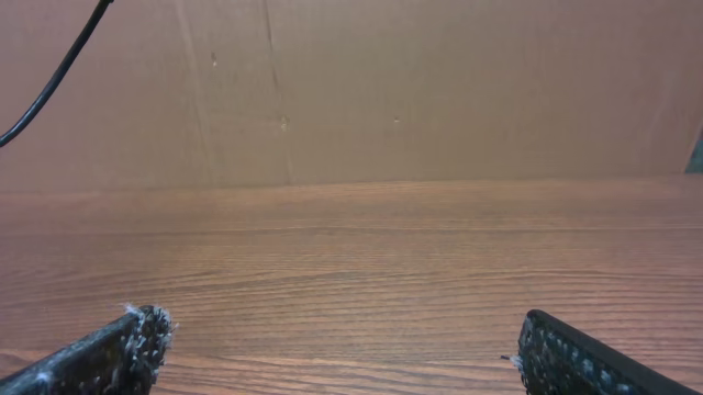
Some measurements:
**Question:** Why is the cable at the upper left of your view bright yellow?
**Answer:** The cable at the upper left is black, not yellow.

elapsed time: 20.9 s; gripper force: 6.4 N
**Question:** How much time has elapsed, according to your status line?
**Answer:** The elapsed time is 20.9 s.

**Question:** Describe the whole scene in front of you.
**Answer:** A brown wood-grain surface stretches across the view, with nothing set down on it between my gripper fingers. Behind it stands a plain tan-brown panel with a few faint marks and creases, and a black cable curves through the upper left corner. My two dark, worn-looking fingers reach in from the lower left and lower right.

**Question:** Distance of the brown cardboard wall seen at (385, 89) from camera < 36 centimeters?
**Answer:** no

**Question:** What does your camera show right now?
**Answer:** I see a bare wood-grain surface with a plain brown panel behind it, a black cable at the upper left, and my two dark gripper fingers at the bottom corners.

